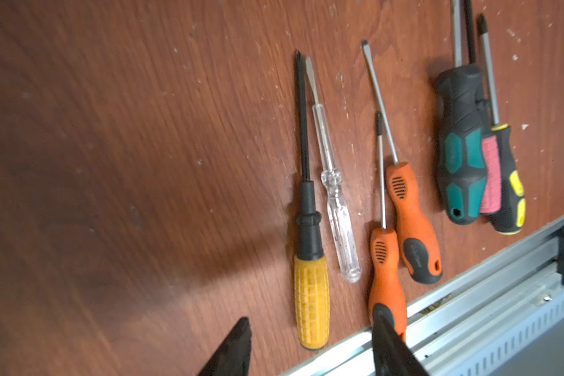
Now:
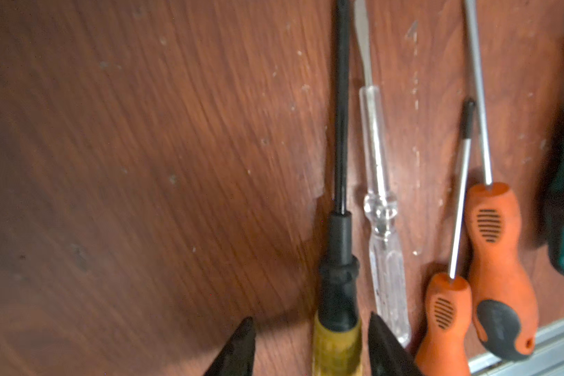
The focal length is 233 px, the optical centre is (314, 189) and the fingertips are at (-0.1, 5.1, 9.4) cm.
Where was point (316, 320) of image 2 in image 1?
[295, 258]
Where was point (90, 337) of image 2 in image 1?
[134, 280]
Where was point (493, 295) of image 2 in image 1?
[409, 234]
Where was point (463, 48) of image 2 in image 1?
[370, 83]
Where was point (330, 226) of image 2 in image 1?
[300, 190]
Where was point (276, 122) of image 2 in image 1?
[264, 126]
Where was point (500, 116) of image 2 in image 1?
[399, 122]
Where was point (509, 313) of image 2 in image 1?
[420, 245]
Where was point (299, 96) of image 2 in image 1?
[277, 111]
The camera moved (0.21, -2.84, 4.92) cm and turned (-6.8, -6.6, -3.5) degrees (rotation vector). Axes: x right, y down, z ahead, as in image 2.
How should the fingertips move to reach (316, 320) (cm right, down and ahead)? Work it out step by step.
Same point in image 1: (295, 258)
Lens distortion: small
With the camera's turn undone = (295, 258) rotated by (6.8, 6.6, 3.5) degrees = (319, 228)
Disparity in y = 228 - 320 = -92 px
Pixels from centre = 228 - 189 = 39 px
Depth = (focal length × move down - pixels from centre × move ahead) / disparity = (233 × (-2.84) - 39 × 4.92) / (-92) = (-661.72 - 191.88) / (-92) = -853.6 / (-92) = 9.3 cm
Right of the camera ≈ 0.1 cm
Down from the camera ≈ 4.9 cm
Offset = (right, down, depth) - fingertips = (0.1, 4.9, 9.3) - (-0.1, 5.1, 9.4) = (0.2, -0.2, -0.1) cm
Between the fingers? yes
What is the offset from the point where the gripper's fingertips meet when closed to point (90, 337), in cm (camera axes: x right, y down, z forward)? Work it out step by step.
Same point in image 1: (134, 280)
Lens distortion: small
With the camera's turn undone = (134, 280) rotated by (6.8, 6.6, 3.5) degrees = (175, 235)
Disparity in y = 235 - 337 = -102 px
Pixels from centre = 235 - 189 = 46 px
Depth = (focal length × move down - pixels from centre × move ahead) / disparity = (233 × (-2.84) - 46 × 4.92) / (-102) = (-661.72 - 226.32) / (-102) = -888.04 / (-102) = 8.7 cm
Right of the camera ≈ -8.4 cm
Down from the camera ≈ 5.2 cm
Offset = (right, down, depth) - fingertips = (-8.4, 5.2, 8.7) - (-0.1, 5.1, 9.4) = (-8.3, 0.1, -0.7) cm
Between the fingers? no
